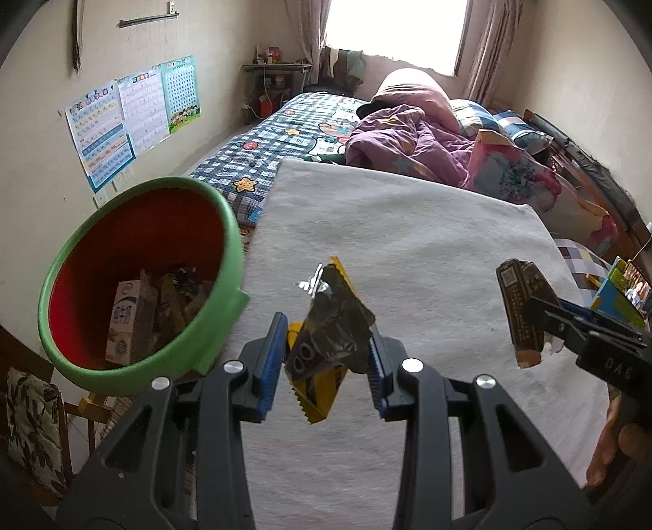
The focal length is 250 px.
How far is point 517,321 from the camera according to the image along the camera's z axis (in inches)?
5.30

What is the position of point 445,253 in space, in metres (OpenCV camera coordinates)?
(0.150, -0.003, 0.287)

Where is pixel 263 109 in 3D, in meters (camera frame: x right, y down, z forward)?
(-0.685, -1.633, 2.393)

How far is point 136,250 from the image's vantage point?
282 mm

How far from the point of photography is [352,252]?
272mm

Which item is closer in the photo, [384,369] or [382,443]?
[384,369]

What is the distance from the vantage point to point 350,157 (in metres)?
0.918

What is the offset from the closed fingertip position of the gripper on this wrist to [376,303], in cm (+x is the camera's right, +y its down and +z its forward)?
(4.9, 1.0, 10.2)

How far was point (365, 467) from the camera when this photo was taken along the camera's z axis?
0.443ft

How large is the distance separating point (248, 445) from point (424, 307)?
7.93 inches

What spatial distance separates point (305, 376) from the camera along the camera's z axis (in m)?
0.091

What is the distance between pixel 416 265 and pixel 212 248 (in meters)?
0.237

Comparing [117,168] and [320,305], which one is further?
[117,168]

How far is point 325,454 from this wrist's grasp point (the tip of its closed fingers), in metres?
0.110

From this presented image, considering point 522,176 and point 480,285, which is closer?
point 480,285

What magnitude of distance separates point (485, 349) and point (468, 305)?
54 mm

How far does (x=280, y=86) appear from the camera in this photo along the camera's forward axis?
231.6 cm

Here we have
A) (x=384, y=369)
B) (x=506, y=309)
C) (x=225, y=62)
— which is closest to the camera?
(x=384, y=369)

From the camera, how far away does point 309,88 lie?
220.8 cm

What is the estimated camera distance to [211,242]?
273mm

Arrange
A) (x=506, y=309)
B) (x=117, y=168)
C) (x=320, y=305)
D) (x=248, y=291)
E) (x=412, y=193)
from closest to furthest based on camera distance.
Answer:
(x=320, y=305)
(x=506, y=309)
(x=248, y=291)
(x=412, y=193)
(x=117, y=168)

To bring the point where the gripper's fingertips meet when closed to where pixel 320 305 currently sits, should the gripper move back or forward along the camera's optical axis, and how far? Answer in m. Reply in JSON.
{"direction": "back", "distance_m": 0.035}

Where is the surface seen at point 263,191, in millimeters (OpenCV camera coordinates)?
(-220, -235, 870)

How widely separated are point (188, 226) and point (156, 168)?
1.695 meters

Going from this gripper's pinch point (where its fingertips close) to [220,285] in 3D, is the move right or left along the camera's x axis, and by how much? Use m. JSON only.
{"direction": "left", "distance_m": 0.078}

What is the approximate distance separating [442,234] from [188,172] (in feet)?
6.810

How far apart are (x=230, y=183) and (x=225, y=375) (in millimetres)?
924
